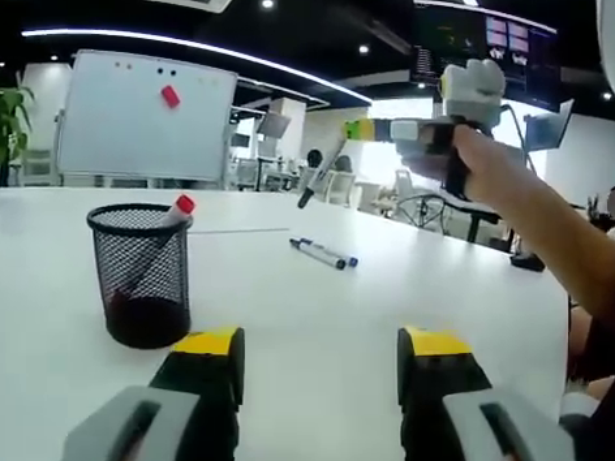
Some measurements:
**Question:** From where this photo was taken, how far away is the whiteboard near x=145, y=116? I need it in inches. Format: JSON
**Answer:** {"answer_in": 42.4}

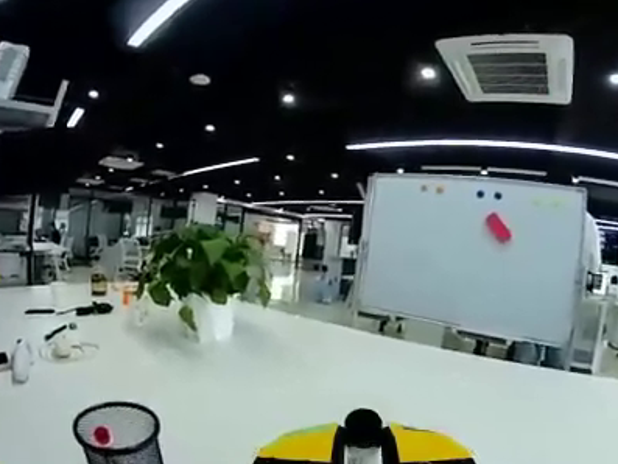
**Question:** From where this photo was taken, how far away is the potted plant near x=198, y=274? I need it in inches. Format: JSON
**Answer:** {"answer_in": 28.5}

